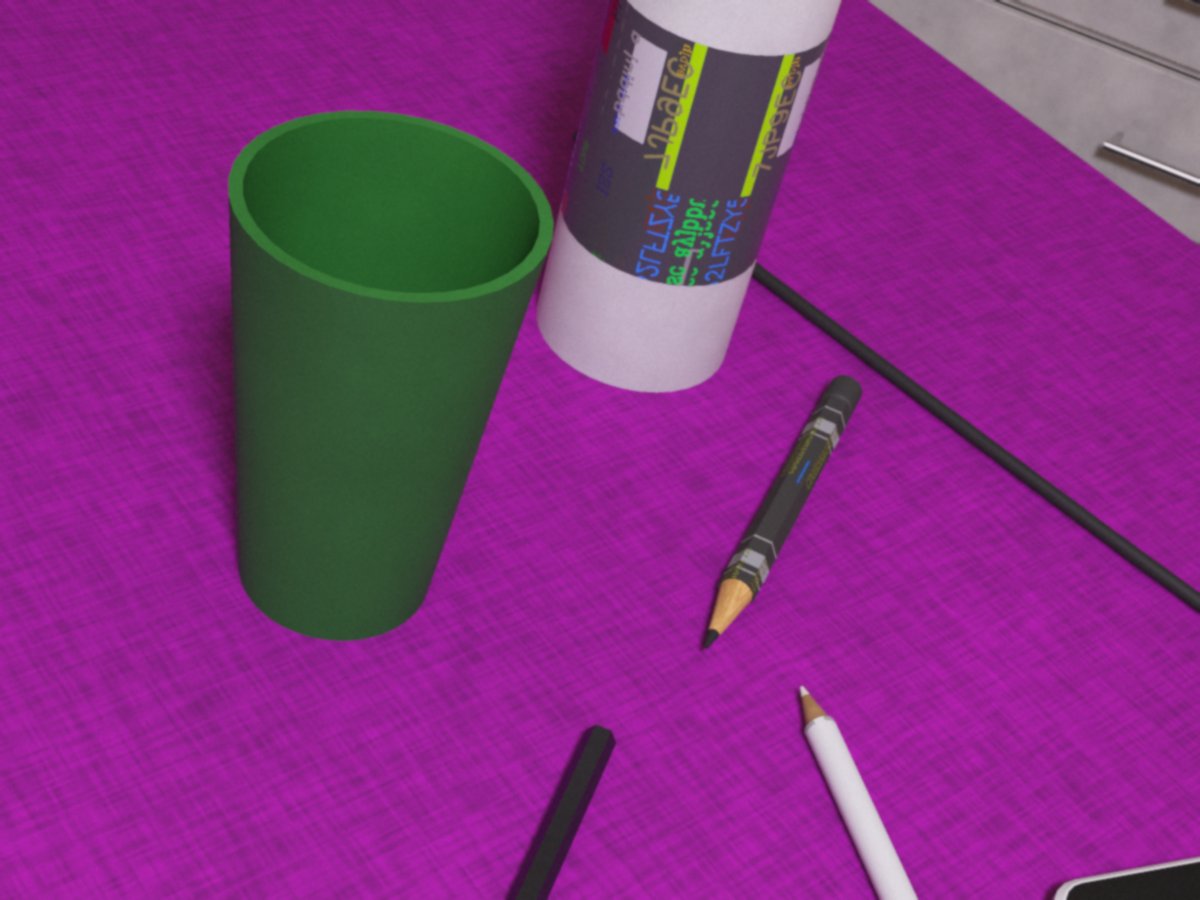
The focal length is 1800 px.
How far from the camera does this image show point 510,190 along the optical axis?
40.3cm

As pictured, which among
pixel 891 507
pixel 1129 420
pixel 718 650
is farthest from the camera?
pixel 1129 420

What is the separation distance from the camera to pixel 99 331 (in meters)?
0.51

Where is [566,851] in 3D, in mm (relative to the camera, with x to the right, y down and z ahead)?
(-7, 90, 403)

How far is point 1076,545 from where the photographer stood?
525 millimetres

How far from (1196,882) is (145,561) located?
26.6 cm

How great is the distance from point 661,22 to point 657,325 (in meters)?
0.09

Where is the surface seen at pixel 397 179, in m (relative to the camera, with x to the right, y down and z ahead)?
(-0.047, -0.062, 0.415)

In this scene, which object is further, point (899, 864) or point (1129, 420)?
point (1129, 420)

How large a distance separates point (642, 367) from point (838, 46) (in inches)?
9.97

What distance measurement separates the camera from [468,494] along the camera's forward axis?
488 millimetres

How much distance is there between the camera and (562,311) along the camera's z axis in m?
0.53

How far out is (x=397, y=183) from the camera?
16.38 inches

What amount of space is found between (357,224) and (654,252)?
0.357 ft

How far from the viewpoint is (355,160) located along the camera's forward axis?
0.41 meters

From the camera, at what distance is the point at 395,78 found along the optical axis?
0.64 metres

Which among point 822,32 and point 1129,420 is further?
point 1129,420

